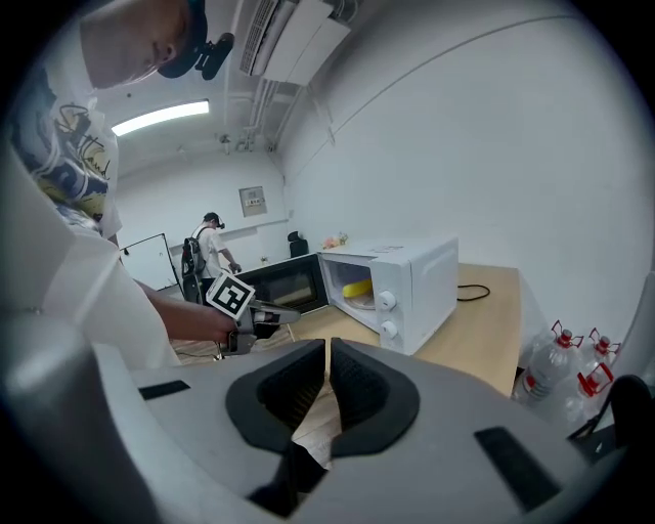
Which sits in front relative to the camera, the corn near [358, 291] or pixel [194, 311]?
pixel [194, 311]
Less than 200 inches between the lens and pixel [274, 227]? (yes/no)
yes
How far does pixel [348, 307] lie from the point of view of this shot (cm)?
about 55.4 centimeters
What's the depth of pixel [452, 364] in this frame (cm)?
about 26.0 centimeters
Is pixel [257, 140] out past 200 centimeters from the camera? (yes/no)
yes
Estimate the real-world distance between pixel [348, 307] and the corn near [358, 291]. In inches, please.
about 3.3 inches
